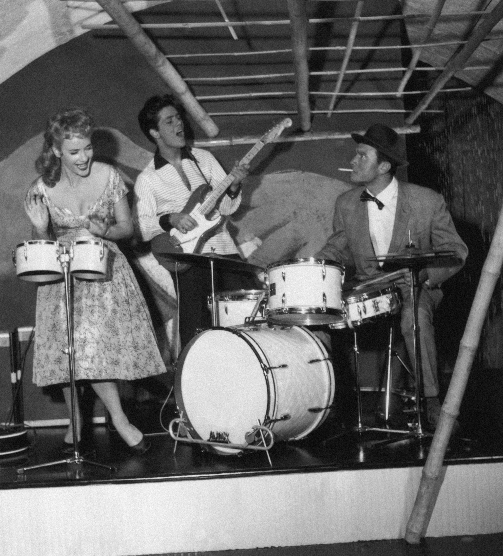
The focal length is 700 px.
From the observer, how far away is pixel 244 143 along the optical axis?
591 centimetres

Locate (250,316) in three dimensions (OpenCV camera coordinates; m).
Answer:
(0.00, 0.23, 4.23)

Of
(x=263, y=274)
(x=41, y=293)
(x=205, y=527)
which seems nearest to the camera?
(x=205, y=527)

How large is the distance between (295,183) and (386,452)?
2.86m

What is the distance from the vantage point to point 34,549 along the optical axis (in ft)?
10.9

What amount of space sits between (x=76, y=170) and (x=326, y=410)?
2.01 metres

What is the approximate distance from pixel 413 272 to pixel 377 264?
2.54 ft

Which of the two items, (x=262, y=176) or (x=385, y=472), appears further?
(x=262, y=176)

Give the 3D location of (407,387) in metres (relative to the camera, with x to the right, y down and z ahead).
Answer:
(1.23, 0.87, 5.54)

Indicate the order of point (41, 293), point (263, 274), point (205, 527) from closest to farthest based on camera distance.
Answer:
point (205, 527) < point (41, 293) < point (263, 274)

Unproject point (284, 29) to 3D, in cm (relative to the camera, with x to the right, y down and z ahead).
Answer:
(28, -209, 591)

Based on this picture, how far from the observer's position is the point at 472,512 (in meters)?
3.42

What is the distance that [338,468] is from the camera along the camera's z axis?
11.3ft

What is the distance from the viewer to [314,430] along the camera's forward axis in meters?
4.48

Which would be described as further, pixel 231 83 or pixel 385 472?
pixel 231 83

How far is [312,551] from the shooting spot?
3295mm

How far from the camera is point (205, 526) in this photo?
3375mm

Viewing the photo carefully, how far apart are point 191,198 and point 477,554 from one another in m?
3.00

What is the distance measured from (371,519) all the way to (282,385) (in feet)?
2.66

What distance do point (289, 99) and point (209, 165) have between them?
1.07 meters

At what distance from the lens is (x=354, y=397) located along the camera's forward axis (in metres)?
5.73

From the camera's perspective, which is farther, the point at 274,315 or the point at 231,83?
the point at 231,83

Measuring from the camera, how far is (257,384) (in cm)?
373
